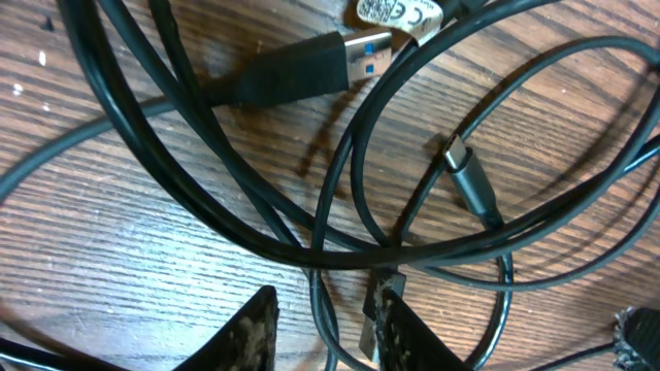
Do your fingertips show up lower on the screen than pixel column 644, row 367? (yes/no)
No.
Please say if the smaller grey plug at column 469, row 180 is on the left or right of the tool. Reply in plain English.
It's right for the smaller grey plug at column 469, row 180.
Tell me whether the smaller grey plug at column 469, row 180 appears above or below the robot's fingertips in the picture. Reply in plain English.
The smaller grey plug at column 469, row 180 appears above the robot's fingertips in the picture.
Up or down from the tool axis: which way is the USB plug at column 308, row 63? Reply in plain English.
Move the gripper up.
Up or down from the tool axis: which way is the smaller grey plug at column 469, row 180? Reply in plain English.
It's up in the gripper's frame.
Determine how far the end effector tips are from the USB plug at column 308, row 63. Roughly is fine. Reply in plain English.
The USB plug at column 308, row 63 is 0.07 meters away.
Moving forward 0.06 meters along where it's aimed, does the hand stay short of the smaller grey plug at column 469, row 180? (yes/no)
no
